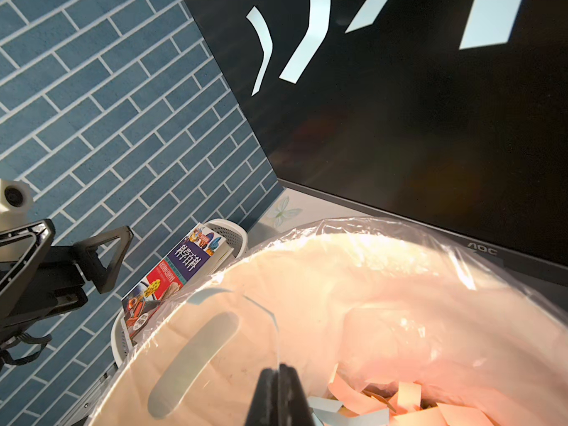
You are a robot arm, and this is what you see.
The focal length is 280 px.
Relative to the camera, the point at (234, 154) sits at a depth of 79.5 cm.
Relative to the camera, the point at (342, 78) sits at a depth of 24.4 cm.
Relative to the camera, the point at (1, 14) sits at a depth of 45.8 cm.
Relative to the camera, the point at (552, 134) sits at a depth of 16.8 cm.
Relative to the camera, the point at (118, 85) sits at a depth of 58.4 cm.
